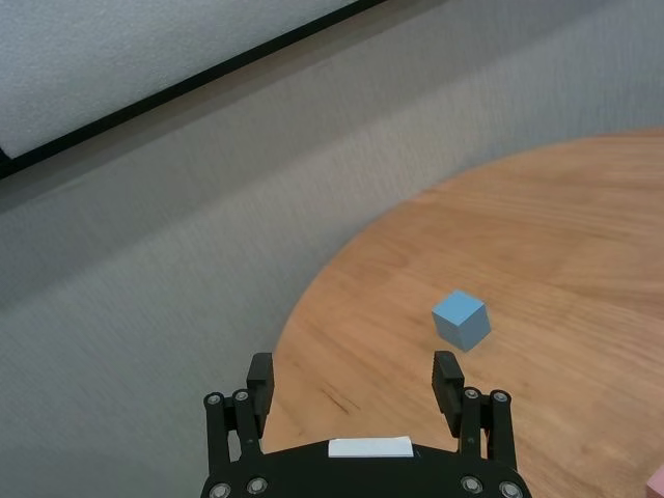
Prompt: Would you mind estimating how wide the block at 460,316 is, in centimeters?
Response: The block at 460,316 has a width of 4cm.

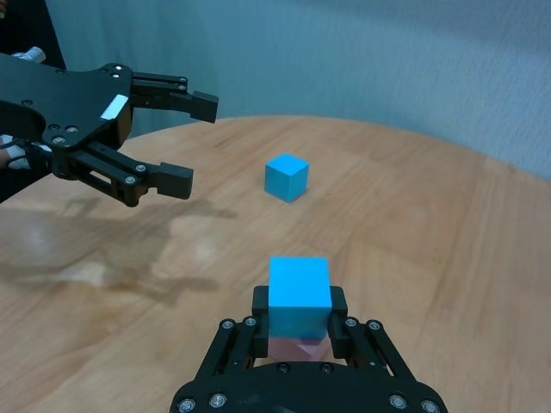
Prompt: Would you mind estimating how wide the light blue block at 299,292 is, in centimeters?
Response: The light blue block at 299,292 has a width of 3cm.

